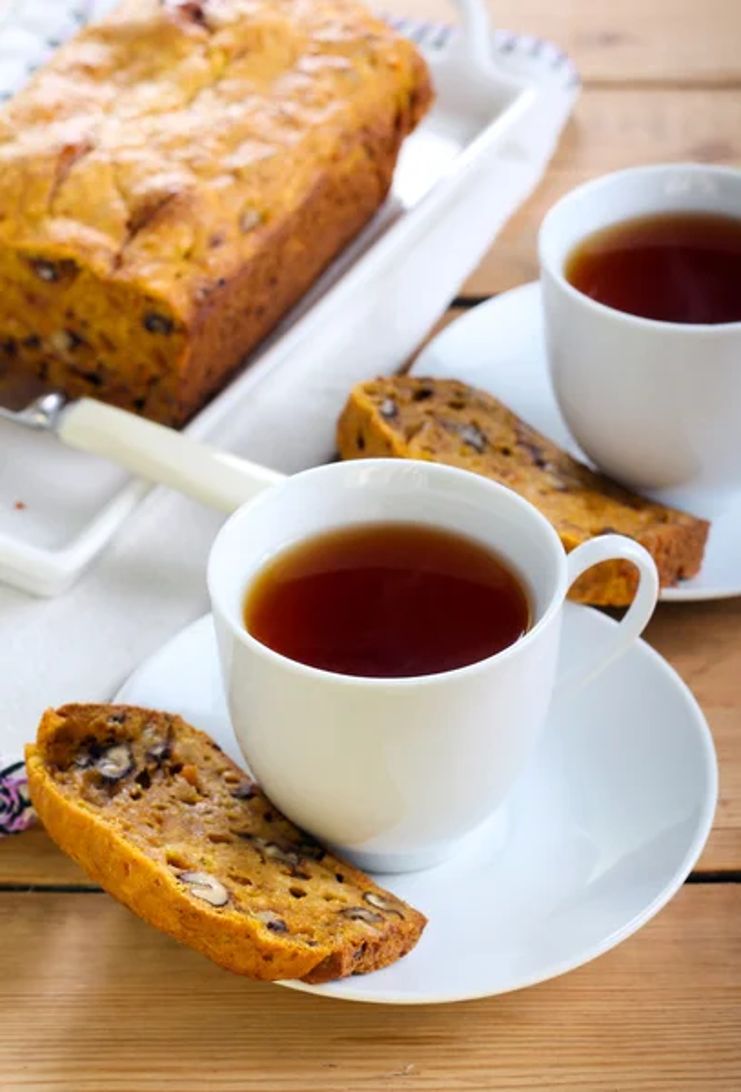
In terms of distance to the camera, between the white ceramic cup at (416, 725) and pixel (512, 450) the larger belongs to pixel (512, 450).
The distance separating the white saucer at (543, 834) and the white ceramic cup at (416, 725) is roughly sixty-three millimetres.
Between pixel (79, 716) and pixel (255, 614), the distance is forty-nine millimetres.
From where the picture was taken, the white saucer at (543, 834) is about five hundred forty-nine millimetres away.
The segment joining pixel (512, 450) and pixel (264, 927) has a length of two hundred ten millimetres.
